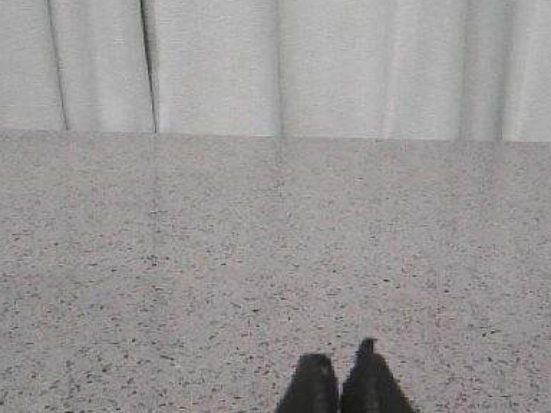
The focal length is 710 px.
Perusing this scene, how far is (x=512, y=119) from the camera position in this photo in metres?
0.603

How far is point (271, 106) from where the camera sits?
60.0cm

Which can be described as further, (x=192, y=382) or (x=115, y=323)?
(x=115, y=323)

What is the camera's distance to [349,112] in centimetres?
60.7

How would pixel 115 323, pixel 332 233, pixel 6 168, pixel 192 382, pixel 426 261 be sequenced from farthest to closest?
pixel 6 168
pixel 332 233
pixel 426 261
pixel 115 323
pixel 192 382

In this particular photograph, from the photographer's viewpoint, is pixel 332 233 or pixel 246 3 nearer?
pixel 332 233

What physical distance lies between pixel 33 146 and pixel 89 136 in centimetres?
4.7

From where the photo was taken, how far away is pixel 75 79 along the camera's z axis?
1.932 feet

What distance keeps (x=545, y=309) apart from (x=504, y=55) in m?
0.319

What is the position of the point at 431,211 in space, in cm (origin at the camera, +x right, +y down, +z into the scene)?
(10.2, 0.3, 45.5)

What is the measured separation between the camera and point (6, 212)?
17.45 inches

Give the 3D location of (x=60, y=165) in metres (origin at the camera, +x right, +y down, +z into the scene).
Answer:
(-0.151, -0.029, 0.522)

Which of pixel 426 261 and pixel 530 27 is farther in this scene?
pixel 530 27

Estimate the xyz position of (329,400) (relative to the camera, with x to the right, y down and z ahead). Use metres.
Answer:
(0.007, 0.026, 0.095)

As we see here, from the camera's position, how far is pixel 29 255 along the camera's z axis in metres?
0.390

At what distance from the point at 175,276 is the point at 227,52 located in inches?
10.34

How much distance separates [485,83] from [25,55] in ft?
1.243

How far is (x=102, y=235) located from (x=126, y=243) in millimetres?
19

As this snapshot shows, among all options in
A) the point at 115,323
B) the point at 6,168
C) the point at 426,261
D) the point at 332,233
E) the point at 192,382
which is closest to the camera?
the point at 192,382

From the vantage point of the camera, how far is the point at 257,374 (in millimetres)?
287

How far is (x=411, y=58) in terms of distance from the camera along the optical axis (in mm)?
572

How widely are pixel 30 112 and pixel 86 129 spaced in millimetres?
44

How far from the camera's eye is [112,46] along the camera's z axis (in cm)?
57.4
